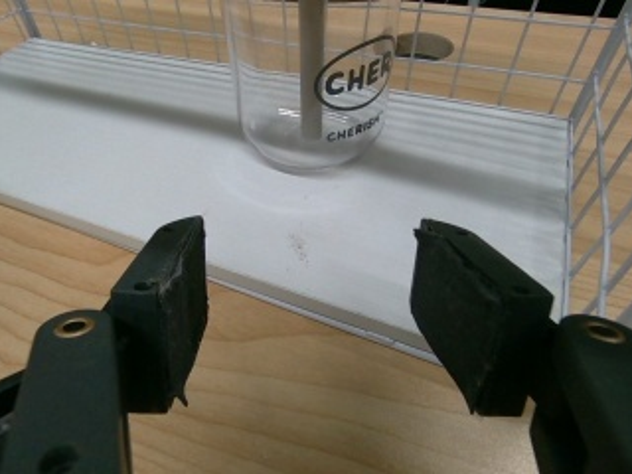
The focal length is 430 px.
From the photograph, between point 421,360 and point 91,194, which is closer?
point 421,360

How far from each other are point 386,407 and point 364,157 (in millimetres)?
116

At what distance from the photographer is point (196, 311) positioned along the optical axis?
8.9cm

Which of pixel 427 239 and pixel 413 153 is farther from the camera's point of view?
pixel 413 153

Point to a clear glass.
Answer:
(313, 89)

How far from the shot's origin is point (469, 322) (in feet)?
0.274

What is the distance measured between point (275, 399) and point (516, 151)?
0.161 meters

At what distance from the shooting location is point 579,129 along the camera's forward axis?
24.6 cm

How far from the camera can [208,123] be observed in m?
0.235

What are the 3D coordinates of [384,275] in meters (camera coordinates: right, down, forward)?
(0.025, 0.014, 0.165)

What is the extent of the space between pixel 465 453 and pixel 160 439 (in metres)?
0.098

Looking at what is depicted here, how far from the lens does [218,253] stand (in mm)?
173

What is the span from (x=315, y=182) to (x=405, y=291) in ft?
0.225

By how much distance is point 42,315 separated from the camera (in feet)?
0.563

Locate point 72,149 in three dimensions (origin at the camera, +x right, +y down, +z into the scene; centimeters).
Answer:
(-13.4, -4.8, 22.3)

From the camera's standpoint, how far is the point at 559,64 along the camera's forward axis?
0.302 meters

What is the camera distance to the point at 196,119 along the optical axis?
0.238 meters

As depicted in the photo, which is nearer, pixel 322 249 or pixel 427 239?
pixel 427 239
